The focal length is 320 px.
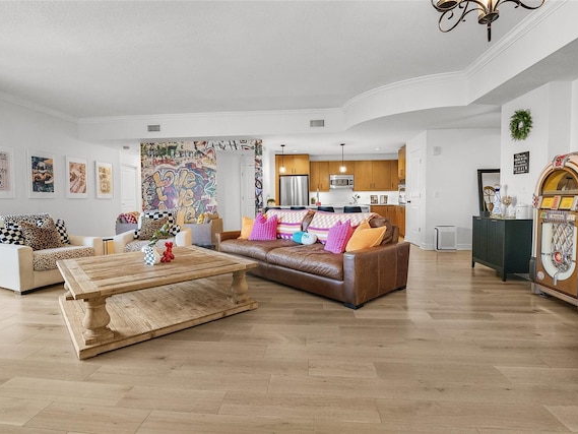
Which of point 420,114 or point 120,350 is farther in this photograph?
point 420,114

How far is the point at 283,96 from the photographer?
17.9 ft

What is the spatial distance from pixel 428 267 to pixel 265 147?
198 inches

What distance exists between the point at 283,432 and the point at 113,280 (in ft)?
5.61

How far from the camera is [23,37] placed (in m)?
3.42

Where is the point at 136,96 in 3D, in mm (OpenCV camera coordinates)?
(-2616, -2075, 5434)

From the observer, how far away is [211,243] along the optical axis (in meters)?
6.45

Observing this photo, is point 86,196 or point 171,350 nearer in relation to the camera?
point 171,350

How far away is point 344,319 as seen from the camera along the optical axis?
9.17ft

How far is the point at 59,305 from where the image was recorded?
3.21 metres

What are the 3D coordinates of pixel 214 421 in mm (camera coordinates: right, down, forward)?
(-359, 988, 1532)

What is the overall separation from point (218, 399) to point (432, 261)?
453cm

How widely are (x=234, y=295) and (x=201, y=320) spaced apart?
0.43 m

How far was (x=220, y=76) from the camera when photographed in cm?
459

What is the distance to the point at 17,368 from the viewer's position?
2.01 meters

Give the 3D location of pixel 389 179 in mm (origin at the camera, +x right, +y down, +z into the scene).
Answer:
(3145, -1174, 9903)

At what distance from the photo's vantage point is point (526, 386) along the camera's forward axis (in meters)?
1.79

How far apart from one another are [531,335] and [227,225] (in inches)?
290

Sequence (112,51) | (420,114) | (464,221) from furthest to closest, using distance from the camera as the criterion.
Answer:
(464,221) > (420,114) > (112,51)

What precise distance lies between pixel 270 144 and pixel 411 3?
525 centimetres

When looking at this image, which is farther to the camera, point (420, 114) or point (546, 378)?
point (420, 114)

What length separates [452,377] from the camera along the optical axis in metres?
1.89

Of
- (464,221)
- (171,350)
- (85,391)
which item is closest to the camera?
(85,391)
